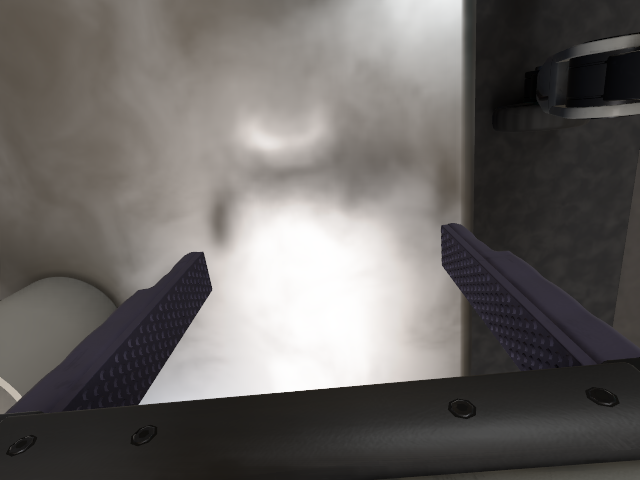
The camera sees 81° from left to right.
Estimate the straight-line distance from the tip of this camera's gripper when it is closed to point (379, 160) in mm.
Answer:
69

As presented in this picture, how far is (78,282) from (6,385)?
0.086m

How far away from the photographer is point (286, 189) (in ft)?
0.762

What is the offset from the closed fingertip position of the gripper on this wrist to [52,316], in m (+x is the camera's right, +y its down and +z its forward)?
(-0.153, 0.033, 0.005)

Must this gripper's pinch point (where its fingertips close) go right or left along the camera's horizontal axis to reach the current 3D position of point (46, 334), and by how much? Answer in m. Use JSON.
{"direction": "left", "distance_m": 0.149}

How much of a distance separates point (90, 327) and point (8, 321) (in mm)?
41

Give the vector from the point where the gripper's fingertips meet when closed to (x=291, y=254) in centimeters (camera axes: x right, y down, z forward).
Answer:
(-2.0, -0.1, 3.8)

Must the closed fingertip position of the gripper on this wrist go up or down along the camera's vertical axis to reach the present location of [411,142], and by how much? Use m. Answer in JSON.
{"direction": "up", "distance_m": 0.068}

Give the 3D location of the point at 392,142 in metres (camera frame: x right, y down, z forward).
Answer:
(0.043, -0.057, 0.222)

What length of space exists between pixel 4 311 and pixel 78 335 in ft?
0.125

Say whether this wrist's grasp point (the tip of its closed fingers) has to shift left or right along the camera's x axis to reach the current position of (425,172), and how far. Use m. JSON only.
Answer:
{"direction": "right", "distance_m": 0.062}

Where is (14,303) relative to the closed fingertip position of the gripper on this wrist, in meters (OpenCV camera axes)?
(-0.175, 0.026, 0.005)

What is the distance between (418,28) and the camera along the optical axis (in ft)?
0.664

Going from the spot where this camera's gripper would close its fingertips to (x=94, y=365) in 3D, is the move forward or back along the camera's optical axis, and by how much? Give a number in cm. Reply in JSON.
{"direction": "back", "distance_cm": 9.4}

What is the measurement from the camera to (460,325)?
26.1 cm

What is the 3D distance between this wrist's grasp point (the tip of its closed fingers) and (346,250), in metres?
0.040

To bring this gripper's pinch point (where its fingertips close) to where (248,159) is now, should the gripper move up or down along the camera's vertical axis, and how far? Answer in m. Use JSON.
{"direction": "up", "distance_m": 0.059}

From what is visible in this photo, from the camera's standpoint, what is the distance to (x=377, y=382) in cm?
27.8

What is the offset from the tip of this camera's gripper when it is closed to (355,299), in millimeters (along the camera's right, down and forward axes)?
(23, 30, 48)

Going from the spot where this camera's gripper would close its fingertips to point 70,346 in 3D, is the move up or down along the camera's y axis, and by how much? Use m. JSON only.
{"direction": "down", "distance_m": 0.049}
